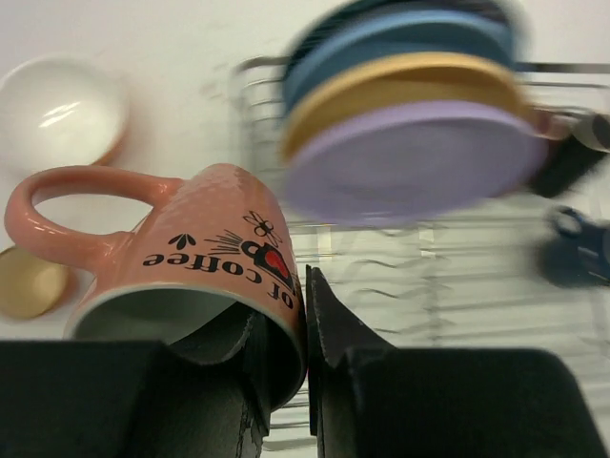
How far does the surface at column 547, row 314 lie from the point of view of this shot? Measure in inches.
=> 16.9 inches
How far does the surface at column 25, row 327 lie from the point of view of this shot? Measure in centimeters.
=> 35.2 centimeters
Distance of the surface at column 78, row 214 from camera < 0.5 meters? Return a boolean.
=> True
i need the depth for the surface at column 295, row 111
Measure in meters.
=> 0.254 meters
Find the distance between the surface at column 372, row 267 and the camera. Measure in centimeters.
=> 41.0 centimeters
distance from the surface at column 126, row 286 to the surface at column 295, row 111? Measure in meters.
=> 0.191 meters
